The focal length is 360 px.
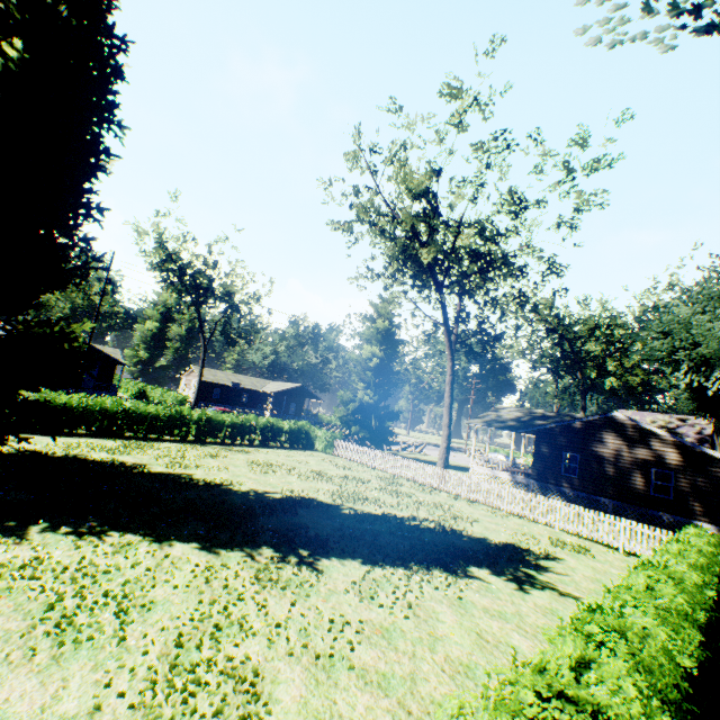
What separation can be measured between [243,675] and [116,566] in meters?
3.98

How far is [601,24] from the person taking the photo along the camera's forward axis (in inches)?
324

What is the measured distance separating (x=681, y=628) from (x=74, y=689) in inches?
327

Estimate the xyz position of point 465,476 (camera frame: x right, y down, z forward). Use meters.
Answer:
(6.08, 6.73, 20.80)

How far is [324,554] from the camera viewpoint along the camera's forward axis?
9.89 metres

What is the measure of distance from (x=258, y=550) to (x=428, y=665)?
16.5 ft

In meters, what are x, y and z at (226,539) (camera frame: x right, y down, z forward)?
(-3.61, 4.86, 9.75)

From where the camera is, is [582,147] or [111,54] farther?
[582,147]

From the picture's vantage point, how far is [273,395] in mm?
66312

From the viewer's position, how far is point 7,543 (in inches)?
298

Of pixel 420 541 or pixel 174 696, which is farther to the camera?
pixel 420 541

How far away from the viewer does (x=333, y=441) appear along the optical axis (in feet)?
96.8

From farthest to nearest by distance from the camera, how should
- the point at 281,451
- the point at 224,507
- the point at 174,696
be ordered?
the point at 281,451 → the point at 224,507 → the point at 174,696

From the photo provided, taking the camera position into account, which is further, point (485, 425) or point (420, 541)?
point (485, 425)

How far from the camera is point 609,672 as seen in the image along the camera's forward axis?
13.0 ft

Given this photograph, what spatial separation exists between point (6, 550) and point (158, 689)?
17.2 feet

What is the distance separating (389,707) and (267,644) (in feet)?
6.93

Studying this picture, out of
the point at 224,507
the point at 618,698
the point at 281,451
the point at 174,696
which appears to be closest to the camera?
the point at 618,698

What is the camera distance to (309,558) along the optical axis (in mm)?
9414

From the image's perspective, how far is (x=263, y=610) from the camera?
6852 millimetres

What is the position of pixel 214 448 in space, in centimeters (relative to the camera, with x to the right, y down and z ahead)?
(-922, 559, 2278)

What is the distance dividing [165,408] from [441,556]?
784 inches

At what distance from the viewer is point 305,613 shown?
275 inches
